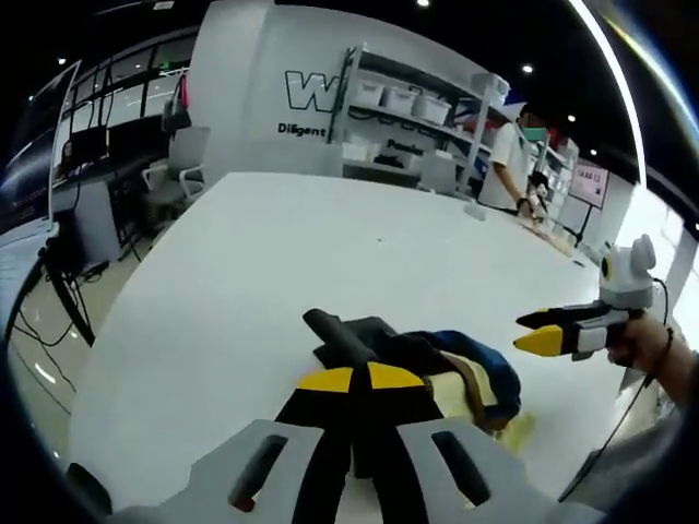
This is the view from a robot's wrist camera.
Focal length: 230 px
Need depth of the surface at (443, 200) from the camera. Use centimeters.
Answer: 107.6 centimeters.
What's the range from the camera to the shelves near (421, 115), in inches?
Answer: 72.4 inches.
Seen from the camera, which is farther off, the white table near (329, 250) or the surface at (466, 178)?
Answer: The surface at (466, 178).
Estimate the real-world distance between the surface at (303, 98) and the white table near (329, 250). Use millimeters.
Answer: 2401 millimeters.
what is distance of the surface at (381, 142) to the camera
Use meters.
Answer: 2.515 meters.
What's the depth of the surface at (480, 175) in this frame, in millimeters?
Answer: 2979 millimeters.
